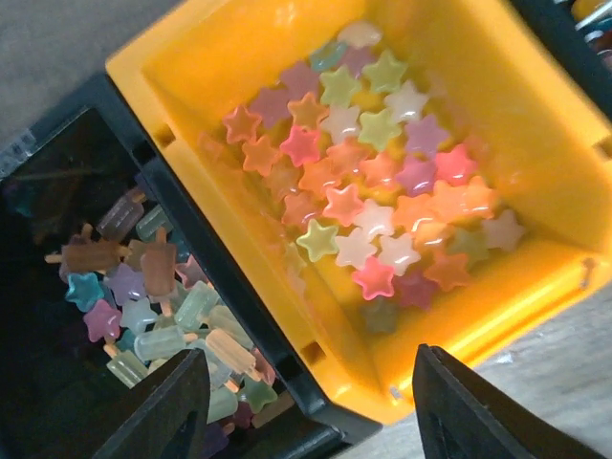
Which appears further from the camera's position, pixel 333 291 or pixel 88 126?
pixel 333 291

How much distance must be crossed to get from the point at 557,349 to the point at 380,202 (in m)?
0.12

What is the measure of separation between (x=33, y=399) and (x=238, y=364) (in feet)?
0.41

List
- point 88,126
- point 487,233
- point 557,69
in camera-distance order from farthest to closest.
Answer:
point 487,233, point 88,126, point 557,69

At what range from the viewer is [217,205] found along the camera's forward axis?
126mm

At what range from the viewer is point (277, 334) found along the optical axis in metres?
0.12

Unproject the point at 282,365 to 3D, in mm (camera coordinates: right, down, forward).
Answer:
(-9, 44, 125)

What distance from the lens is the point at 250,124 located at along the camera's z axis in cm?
19.7

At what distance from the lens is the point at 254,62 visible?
0.17m

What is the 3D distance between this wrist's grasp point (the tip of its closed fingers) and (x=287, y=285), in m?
0.04

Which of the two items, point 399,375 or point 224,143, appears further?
point 224,143

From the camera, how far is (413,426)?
0.20 m

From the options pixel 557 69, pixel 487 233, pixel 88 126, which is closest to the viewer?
pixel 557 69

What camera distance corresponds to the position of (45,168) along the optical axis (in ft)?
0.47

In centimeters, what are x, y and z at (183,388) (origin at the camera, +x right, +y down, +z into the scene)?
(-2.6, 3.2, 7.6)

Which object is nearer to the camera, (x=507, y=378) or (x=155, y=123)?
(x=155, y=123)

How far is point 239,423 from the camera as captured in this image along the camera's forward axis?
0.20 meters

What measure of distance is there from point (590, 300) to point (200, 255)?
0.19 meters

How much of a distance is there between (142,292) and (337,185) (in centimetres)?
12.0

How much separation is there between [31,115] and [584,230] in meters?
0.29

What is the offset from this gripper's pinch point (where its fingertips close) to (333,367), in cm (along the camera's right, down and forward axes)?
(0.7, 0.9, 2.7)

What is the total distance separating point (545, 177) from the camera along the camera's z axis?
142 millimetres

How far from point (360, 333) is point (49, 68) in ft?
0.77

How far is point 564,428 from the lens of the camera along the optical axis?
190mm

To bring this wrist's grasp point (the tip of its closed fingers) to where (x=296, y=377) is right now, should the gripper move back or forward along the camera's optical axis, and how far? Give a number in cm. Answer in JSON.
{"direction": "forward", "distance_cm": 2.9}

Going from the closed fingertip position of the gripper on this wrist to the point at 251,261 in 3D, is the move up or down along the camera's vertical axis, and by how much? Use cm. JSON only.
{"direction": "up", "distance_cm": 2.5}

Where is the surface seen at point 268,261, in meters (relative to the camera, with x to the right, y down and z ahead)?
(-0.014, 0.010, 0.125)
